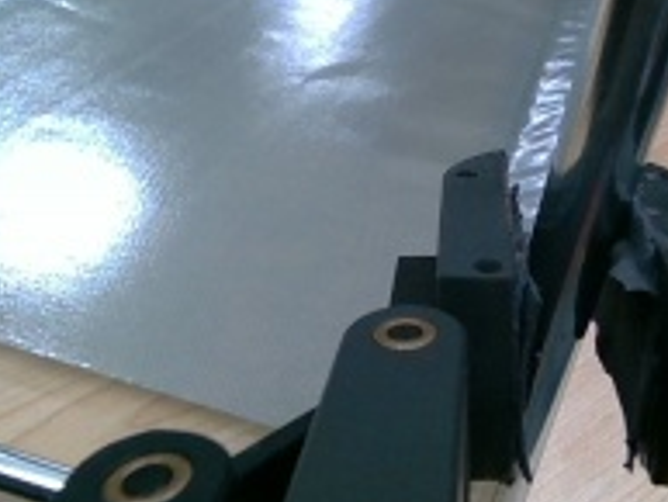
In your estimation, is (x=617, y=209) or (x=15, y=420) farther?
(x=15, y=420)

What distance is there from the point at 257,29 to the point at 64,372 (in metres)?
0.201

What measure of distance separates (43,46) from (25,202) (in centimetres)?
10.1

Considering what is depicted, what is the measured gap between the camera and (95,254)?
0.738ft

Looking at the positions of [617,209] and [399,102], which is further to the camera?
[399,102]

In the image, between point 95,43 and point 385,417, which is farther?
point 95,43

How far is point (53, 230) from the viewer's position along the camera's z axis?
0.760 feet

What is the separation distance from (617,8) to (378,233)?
166 millimetres

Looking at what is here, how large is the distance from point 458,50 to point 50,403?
23.7 cm

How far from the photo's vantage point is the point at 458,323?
0.248 feet

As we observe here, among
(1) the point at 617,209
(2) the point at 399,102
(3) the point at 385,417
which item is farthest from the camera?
(2) the point at 399,102

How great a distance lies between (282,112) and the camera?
11.45 inches

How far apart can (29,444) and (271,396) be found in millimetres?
51

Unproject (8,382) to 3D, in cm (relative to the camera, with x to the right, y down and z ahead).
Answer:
(-7.2, 3.0, 19.0)

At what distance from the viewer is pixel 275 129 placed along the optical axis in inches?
11.05

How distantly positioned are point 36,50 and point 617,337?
28.4 cm

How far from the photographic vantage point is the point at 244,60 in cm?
32.1

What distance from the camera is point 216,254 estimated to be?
0.227m

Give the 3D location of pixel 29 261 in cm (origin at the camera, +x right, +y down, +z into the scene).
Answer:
(-8.0, 0.2, 22.1)

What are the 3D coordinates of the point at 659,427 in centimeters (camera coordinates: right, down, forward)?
(3.6, 2.0, 7.9)

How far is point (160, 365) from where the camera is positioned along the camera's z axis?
0.196m

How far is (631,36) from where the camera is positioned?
75 mm

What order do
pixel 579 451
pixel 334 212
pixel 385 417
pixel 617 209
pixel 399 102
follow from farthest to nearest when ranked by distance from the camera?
pixel 399 102 → pixel 334 212 → pixel 579 451 → pixel 617 209 → pixel 385 417
